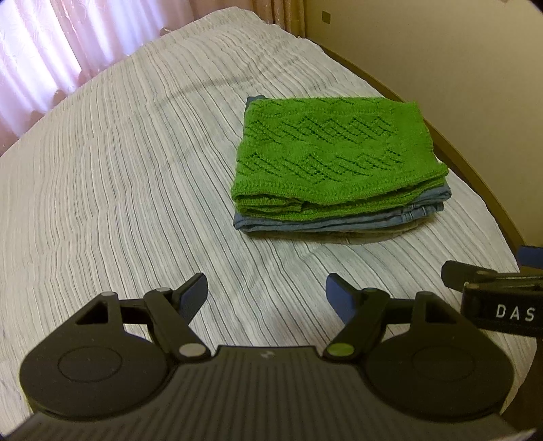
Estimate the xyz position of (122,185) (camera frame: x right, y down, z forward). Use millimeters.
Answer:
(-305, -74, 467)

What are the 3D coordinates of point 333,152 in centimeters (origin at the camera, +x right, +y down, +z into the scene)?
(8.9, -9.2, 32.7)

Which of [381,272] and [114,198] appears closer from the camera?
[381,272]

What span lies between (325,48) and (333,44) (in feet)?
0.298

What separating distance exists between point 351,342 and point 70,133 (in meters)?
0.879

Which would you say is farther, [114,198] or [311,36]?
[311,36]

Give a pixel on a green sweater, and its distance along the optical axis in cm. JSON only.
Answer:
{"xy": [336, 149], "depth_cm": 32.9}

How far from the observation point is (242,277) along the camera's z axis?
377 millimetres

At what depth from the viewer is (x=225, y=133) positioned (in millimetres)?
492

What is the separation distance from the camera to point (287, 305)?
0.349 m

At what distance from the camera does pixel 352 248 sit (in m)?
0.375

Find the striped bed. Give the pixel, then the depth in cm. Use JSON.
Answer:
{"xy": [102, 170], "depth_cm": 49.0}

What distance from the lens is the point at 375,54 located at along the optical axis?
1.178m

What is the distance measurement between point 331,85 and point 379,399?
2.002 ft

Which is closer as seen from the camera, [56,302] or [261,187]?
[261,187]

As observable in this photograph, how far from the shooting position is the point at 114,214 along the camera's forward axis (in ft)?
1.439

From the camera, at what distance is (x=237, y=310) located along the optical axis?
0.357 metres

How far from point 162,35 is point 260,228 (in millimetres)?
1441

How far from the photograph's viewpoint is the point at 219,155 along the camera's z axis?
1.545ft
